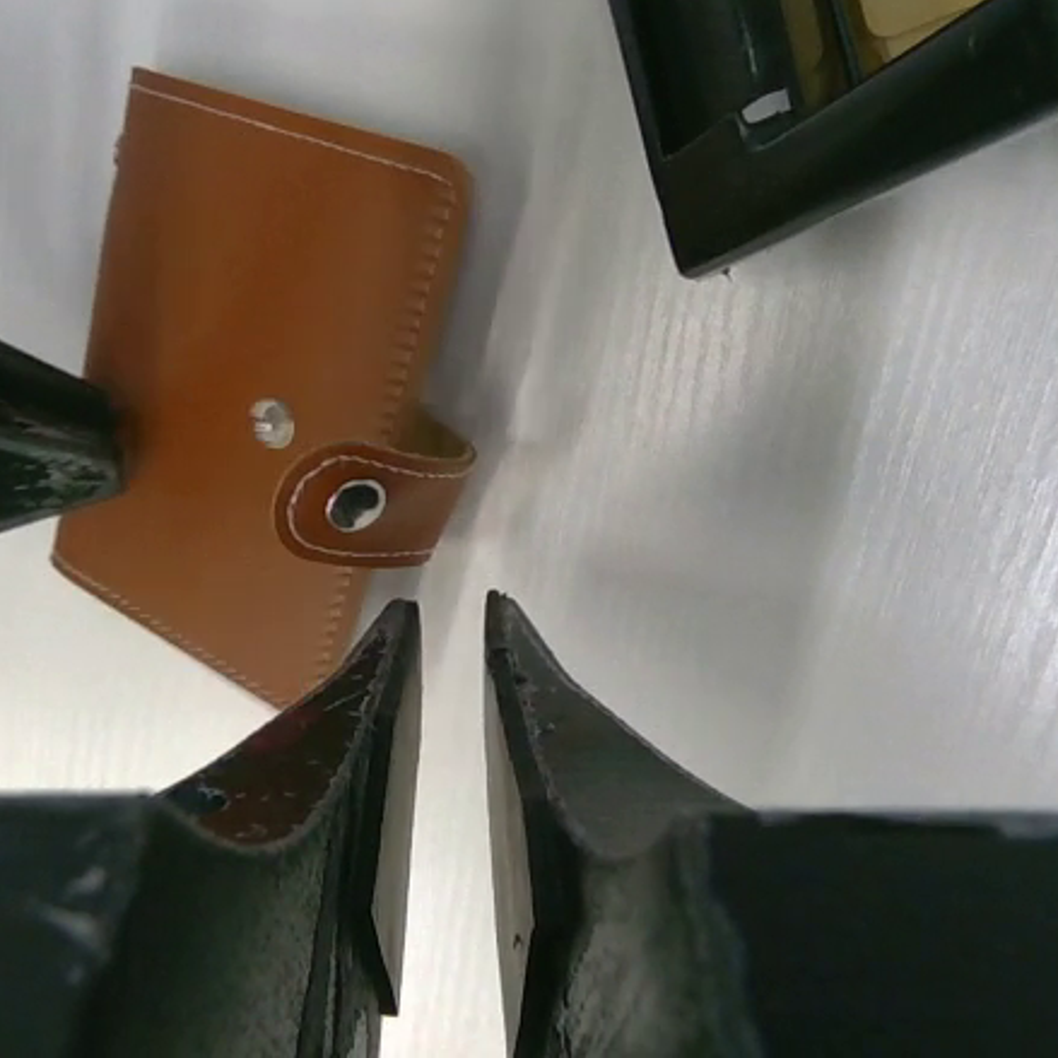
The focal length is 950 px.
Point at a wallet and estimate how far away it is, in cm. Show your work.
Position in the image: (280, 244)
Endpoints: (235, 681), (325, 122)
Span in pixels = sqrt((325 - 235)^2 + (681 - 122)^2) = 566 px
Physical span ≈ 10.5 cm
Depth = focal length * physical span / span in pixels = 950 * 10.5 / 566 = 17.6 cm
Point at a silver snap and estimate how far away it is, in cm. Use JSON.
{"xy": [357, 504], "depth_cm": 14.8}
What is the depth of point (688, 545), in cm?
16.0
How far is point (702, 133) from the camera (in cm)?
11.1
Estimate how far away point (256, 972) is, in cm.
4.8
